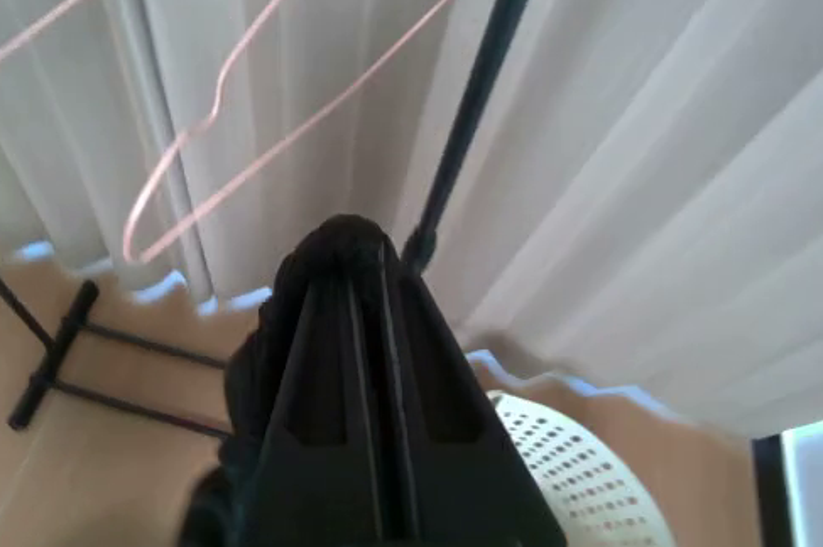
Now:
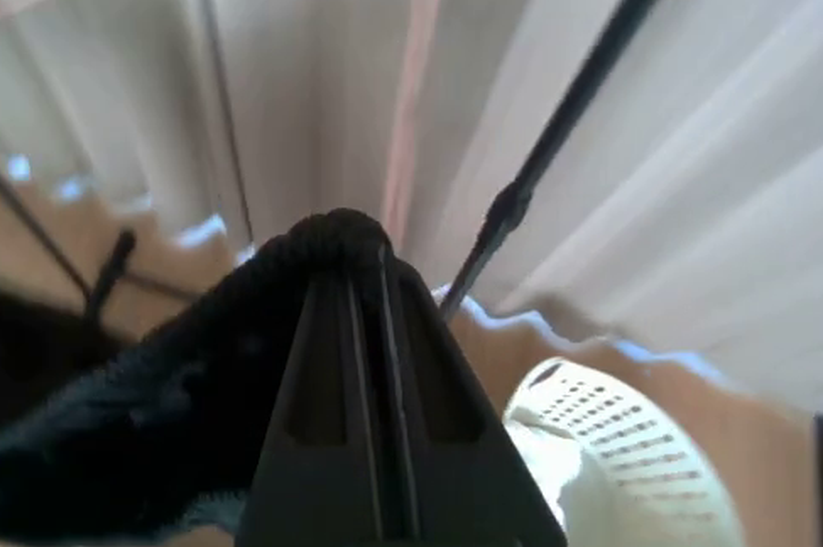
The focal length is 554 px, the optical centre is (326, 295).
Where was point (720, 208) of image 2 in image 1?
[630, 246]
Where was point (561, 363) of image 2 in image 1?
[502, 396]
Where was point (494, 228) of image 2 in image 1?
[410, 267]
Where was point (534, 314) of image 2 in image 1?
[485, 352]
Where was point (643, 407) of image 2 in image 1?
[582, 437]
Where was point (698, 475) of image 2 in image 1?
[637, 501]
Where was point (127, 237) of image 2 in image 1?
[89, 285]
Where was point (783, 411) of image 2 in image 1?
[721, 437]
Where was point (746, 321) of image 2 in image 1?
[673, 352]
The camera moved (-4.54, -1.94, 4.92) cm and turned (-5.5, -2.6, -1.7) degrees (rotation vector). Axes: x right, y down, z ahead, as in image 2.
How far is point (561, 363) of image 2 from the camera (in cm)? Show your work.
Match in image 1: (502, 396)
Lens distortion: small
Corrected for the turn = (502, 396) rotated by (5.5, 2.6, 1.7) degrees = (525, 348)
Parallax in x = 525 - 561 = -36 px
Pixels from centre = 525 - 326 = 199 px
Depth = (focal length × move right - pixels from centre × move ahead) / parallax = (554 × (-4.54) - 199 × 4.92) / (-36) = (-2515.16 - 979.08) / (-36) = -3494.24 / (-36) = 97.1 cm
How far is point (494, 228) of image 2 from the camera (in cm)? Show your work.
Match in image 1: (410, 267)
Lens distortion: small
Corrected for the turn = (410, 267) rotated by (5.5, 2.6, 1.7) degrees = (438, 216)
Parallax in x = 438 - 494 = -56 px
Pixels from centre = 438 - 326 = 112 px
Depth = (focal length × move right - pixels from centre × move ahead) / parallax = (554 × (-4.54) - 112 × 4.92) / (-56) = (-2515.16 - 551.04) / (-56) = -3066.2 / (-56) = 54.8 cm
